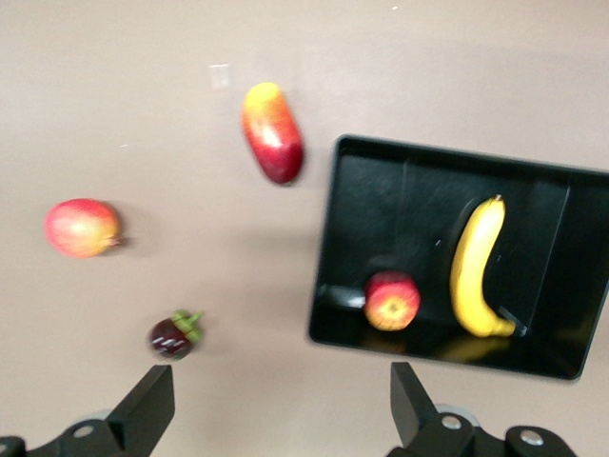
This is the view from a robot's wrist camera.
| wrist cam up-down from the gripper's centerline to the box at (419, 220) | 49 millimeters up |
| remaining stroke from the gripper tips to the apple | 289 millimeters |
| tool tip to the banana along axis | 308 millimeters |
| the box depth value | 497 millimeters |
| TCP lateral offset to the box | 160 millimeters right |
